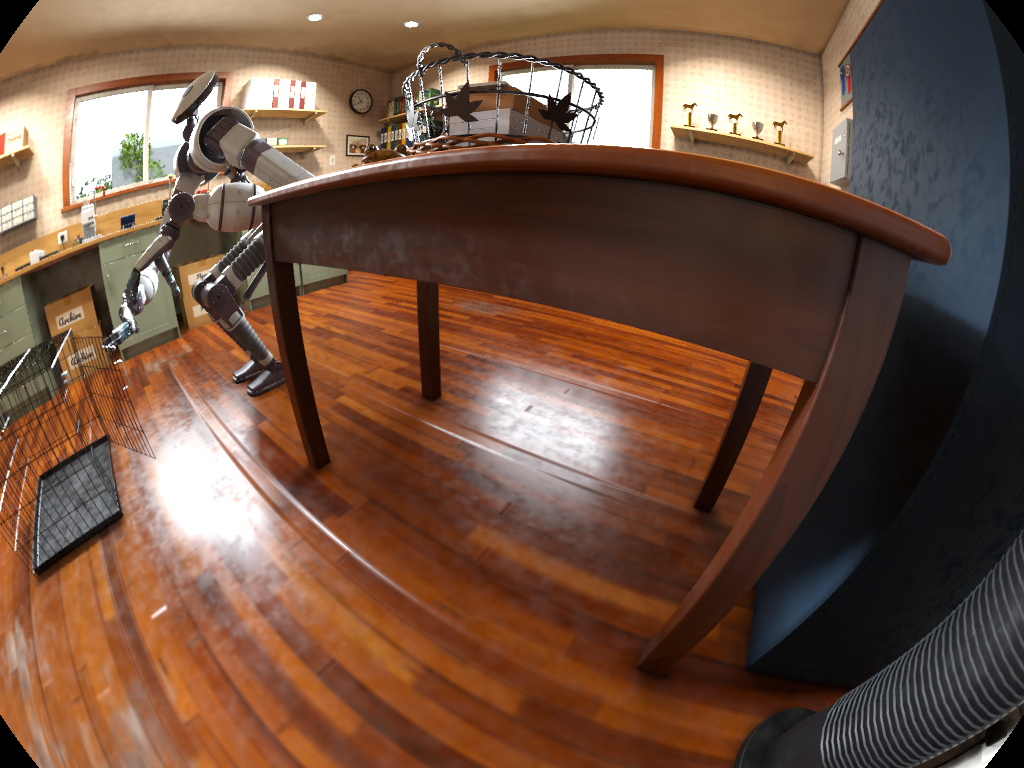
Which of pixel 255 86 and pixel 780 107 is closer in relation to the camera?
pixel 780 107

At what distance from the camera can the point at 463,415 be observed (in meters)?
1.275

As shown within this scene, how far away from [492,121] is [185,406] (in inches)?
64.43

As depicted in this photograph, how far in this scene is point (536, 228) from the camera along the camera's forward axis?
1.116 feet

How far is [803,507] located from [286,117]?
4086mm

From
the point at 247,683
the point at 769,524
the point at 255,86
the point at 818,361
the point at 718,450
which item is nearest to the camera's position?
the point at 818,361

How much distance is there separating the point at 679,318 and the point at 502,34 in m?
3.650

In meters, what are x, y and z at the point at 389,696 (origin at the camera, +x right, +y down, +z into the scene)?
(-0.213, 0.542, 0.449)

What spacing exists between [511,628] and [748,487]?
84.6 cm

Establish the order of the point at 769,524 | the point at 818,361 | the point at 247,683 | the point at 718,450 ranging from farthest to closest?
the point at 718,450
the point at 247,683
the point at 769,524
the point at 818,361

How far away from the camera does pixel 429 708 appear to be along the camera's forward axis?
0.441 m

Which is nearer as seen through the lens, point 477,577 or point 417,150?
point 417,150

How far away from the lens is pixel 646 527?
0.847 m

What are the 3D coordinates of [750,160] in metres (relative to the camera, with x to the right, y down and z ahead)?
(1.760, -1.650, 1.955)

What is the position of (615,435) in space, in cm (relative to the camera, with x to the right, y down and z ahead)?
(35.3, 17.6, 121.1)

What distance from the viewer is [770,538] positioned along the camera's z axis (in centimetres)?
30.4

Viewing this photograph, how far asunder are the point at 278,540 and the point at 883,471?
3.936ft

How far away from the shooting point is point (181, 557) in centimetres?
58.1

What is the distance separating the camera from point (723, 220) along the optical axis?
24.4 cm

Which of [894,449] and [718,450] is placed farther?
[718,450]

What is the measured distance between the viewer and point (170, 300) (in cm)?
169.5

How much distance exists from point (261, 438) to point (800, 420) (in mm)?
1382

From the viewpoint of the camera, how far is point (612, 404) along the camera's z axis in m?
1.397
